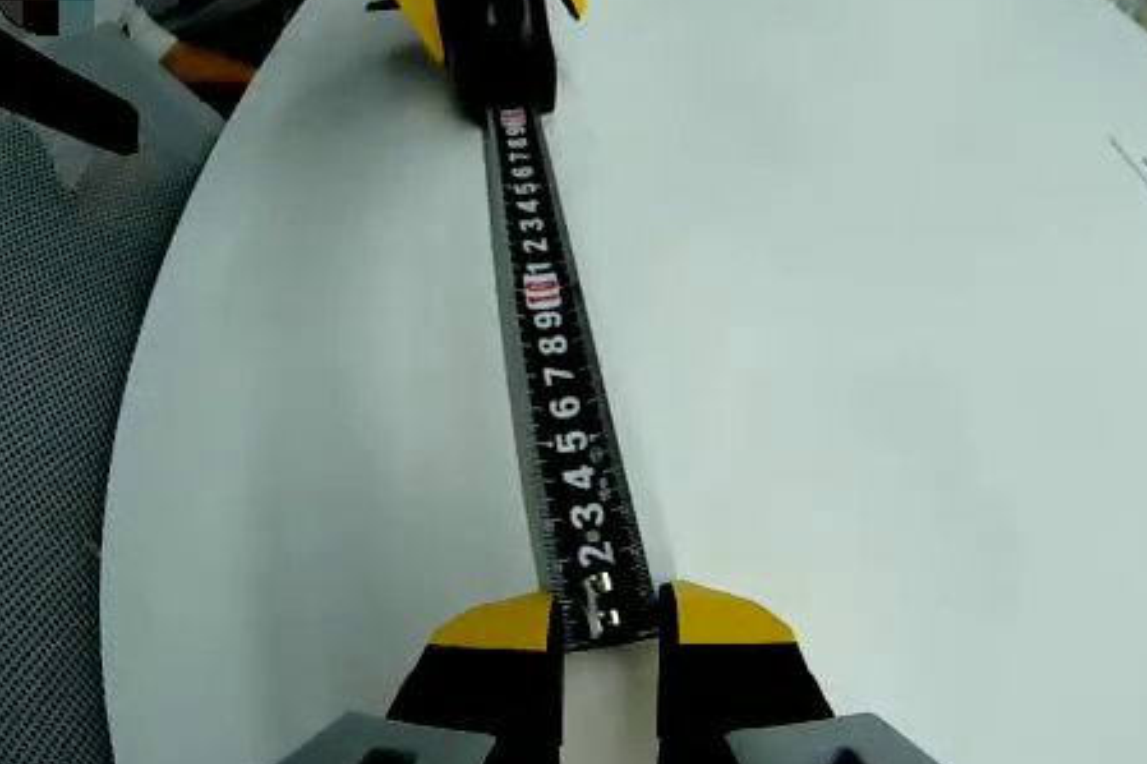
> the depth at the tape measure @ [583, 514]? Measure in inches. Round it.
About 5 inches from the camera.
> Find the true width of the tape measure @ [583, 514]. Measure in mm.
Probably around 25 millimeters.
